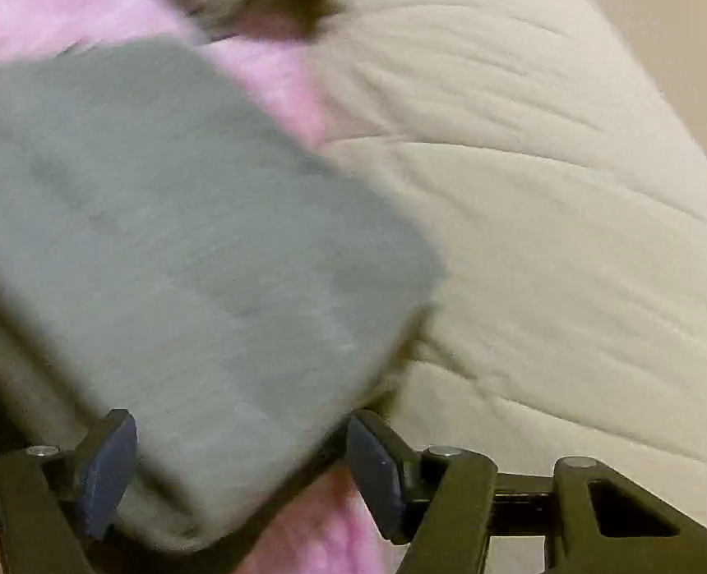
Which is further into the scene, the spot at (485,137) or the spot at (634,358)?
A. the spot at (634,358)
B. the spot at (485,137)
B.
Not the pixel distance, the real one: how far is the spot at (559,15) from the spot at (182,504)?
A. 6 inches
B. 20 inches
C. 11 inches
B.
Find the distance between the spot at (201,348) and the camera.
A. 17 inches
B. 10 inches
B.
